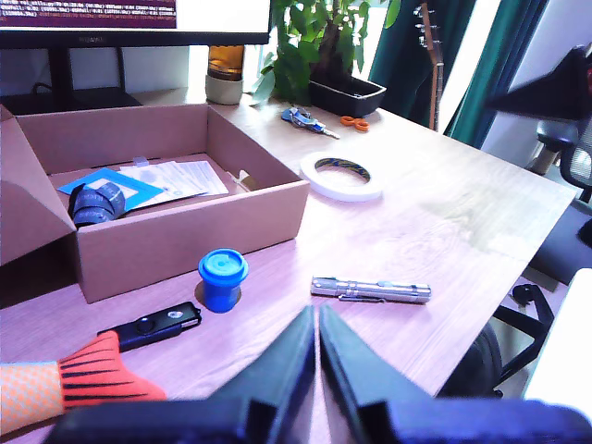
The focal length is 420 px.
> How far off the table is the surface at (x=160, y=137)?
3.0 cm
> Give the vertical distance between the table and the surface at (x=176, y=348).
0.0 cm
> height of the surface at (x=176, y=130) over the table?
3.7 cm
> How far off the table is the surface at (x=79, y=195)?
3.4 cm
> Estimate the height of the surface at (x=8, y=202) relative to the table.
9.5 cm
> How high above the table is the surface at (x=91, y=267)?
3.7 cm
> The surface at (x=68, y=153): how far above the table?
2.2 cm
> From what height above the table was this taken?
25.5 cm
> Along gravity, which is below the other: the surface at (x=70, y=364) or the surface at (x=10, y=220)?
the surface at (x=70, y=364)
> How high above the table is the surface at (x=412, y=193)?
0.0 cm
